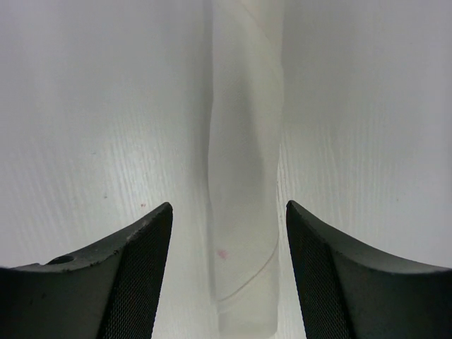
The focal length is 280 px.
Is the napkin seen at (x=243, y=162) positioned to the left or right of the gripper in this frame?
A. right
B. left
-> A. right
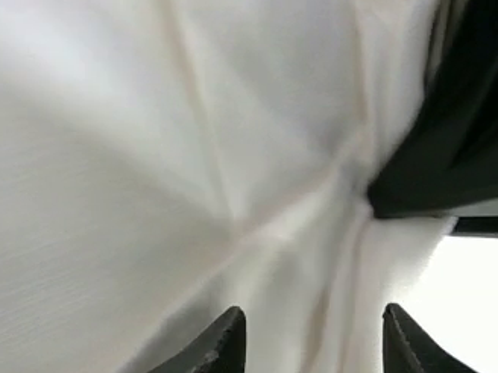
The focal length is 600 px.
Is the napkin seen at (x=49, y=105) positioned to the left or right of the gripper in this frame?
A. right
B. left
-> B. left
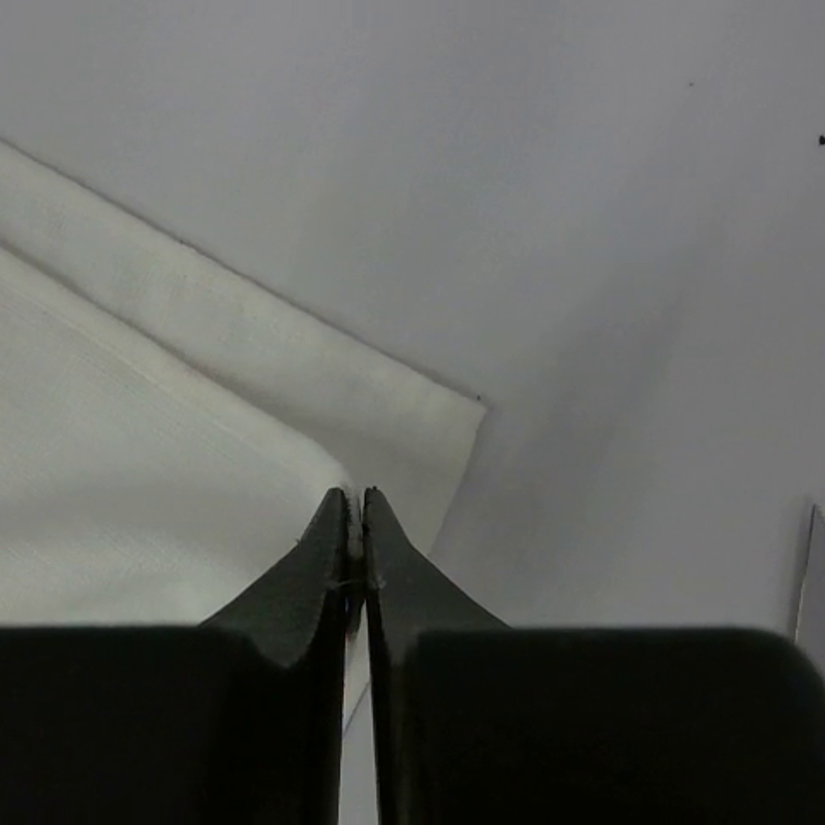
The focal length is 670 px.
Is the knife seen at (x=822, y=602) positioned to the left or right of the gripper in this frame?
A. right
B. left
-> A. right
